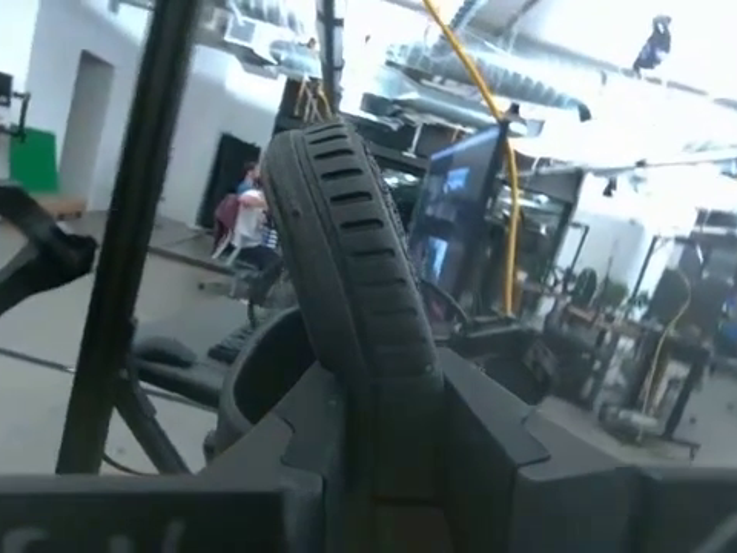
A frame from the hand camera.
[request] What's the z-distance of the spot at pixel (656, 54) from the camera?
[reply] 13.2 ft
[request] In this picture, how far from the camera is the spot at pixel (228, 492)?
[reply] 0.1 ft
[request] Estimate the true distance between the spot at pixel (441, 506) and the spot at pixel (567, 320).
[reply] 17.7 ft
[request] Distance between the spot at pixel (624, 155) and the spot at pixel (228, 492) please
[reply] 17.6 ft
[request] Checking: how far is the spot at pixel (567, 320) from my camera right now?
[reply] 16.7 ft
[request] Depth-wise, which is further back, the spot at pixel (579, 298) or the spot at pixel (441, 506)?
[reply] the spot at pixel (579, 298)
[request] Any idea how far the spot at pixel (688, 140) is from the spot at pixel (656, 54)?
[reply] 2.9 ft
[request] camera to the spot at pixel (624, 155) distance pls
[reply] 15.4 ft
